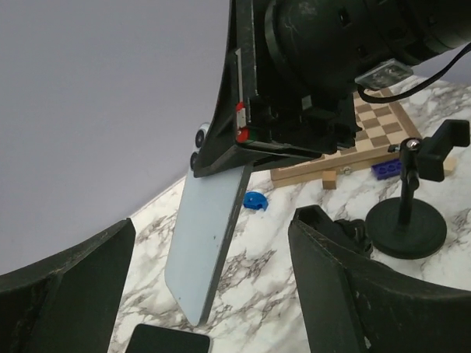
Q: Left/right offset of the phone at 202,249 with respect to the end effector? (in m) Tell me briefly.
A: Roughly 0.009 meters left.
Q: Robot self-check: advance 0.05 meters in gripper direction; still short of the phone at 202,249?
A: No
